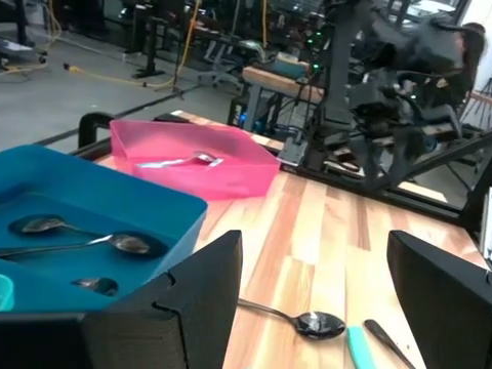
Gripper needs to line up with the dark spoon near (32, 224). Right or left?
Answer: left
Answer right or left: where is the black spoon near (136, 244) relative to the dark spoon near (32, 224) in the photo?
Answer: right
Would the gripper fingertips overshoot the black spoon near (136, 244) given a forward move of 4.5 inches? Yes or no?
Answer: no
